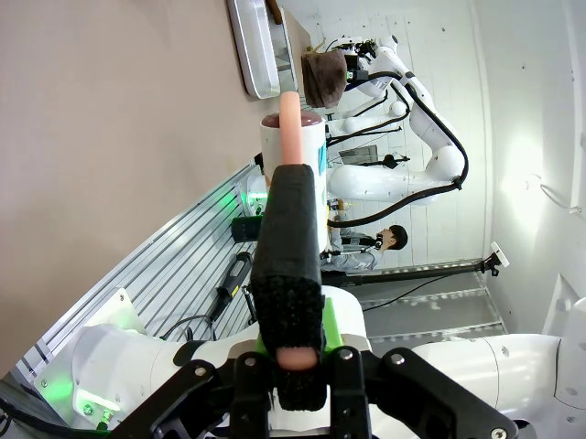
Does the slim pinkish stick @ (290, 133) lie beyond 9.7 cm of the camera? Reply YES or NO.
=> YES
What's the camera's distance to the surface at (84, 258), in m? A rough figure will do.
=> 0.29 m
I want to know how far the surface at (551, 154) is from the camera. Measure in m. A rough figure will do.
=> 2.18 m
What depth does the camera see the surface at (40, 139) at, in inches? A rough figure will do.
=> 9 in
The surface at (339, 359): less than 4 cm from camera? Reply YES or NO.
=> NO
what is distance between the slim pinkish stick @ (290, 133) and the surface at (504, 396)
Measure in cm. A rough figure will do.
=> 33 cm
